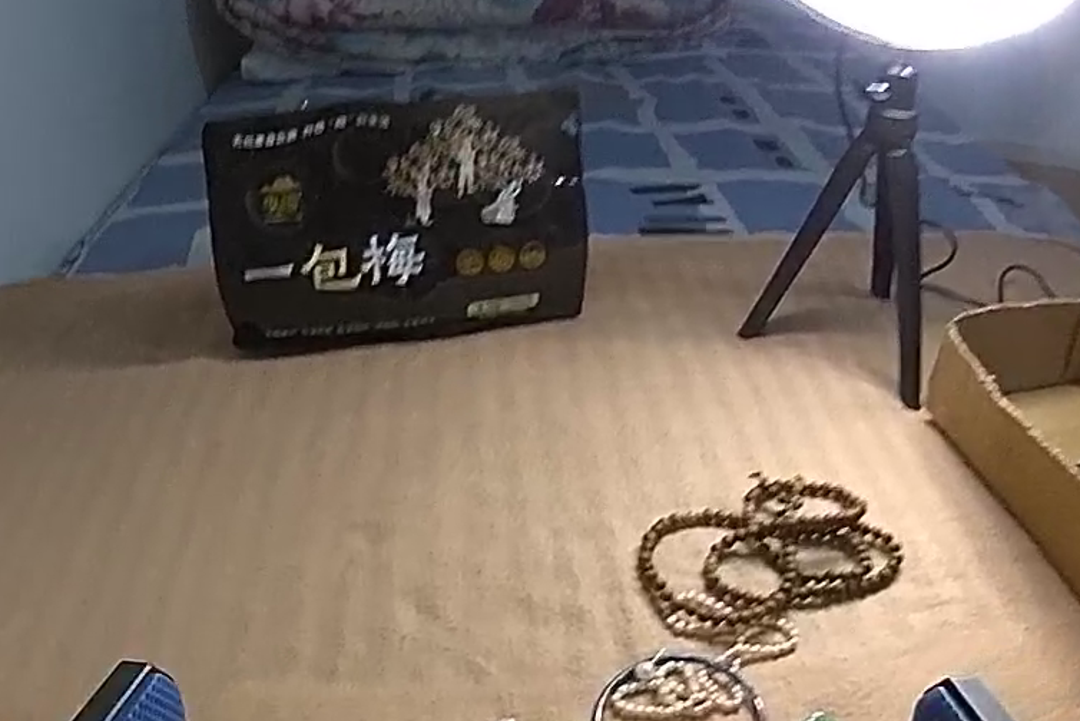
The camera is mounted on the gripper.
**How far is the black tripod at pixel 888,139 from me, looking through this camera? (in m)**
0.472

**is the black snack bag at pixel 355,222 over 0.3 m wide
(yes/no)**
No

**How long is the black snack bag at pixel 355,222 in reality? (in m)**
0.234

